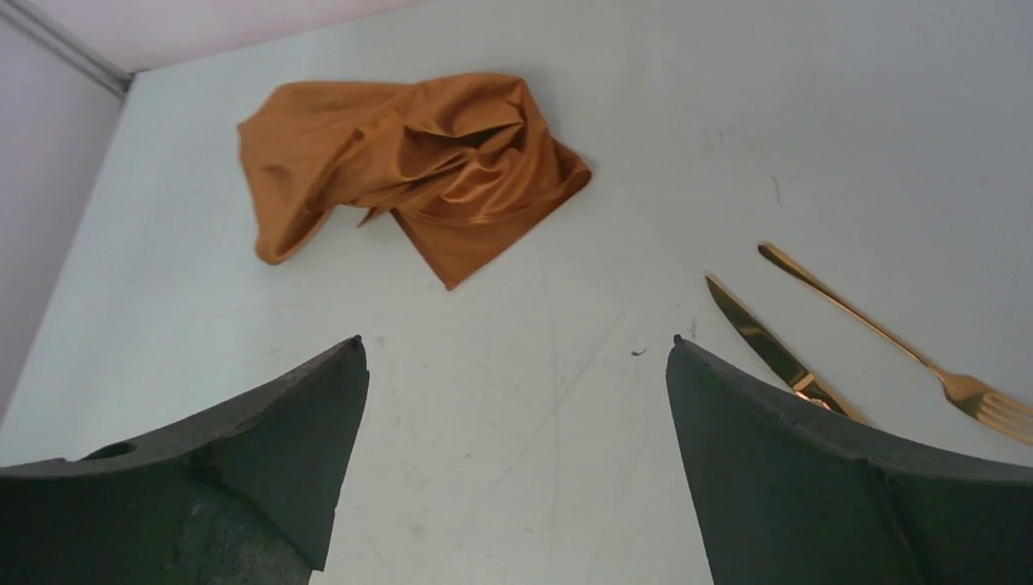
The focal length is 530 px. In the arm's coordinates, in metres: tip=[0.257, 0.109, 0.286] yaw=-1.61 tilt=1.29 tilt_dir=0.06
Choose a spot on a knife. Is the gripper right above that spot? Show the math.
Knife: pixel (774, 347)
Where the gripper would land: (633, 445)
Gap right in the picture ≈ 0.108 m
Gap up in the picture ≈ 0.066 m
Picture right, in the arm's axes = (cos(yaw), sin(yaw)) = (cos(-1.61), sin(-1.61)) = (-0.039, -0.999)
Picture up, in the arm's axes = (-sin(yaw), cos(yaw)) = (0.999, -0.039)
Move = gap right · picture right + gap up · picture up = 0.108 · (-0.039, -0.999) + 0.066 · (0.999, -0.039) = (0.062, -0.110) m
Target = tip + move = (0.257, 0.109) + (0.062, -0.110) = (0.319, -0.001) m
Length of the move = √(0.062² + (-0.110)²) = 0.126 m
Lined up (within 0.02 m)? 0.126 ≥ 0.02, so no
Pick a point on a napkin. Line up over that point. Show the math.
Napkin: pixel (408, 154)
Where the gripper would land: (633, 445)
Gap right in the picture ≈ -0.184 m
Gap up in the picture ≈ 0.266 m
Picture right, in the arm's axes = (cos(yaw), sin(yaw)) = (cos(-1.61), sin(-1.61)) = (-0.039, -0.999)
Picture up, in the arm's axes = (-sin(yaw), cos(yaw)) = (0.999, -0.039)
Move = gap right · picture right + gap up · picture up = -0.184 · (-0.039, -0.999) + 0.266 · (0.999, -0.039) = (0.273, 0.173) m
Target = tip + move = (0.257, 0.109) + (0.273, 0.173) = (0.530, 0.282) m
Length of the move = √(0.273² + 0.173²) = 0.323 m
Lined up before the move (within 0.02 m)? 0.323 ≥ 0.02, so no
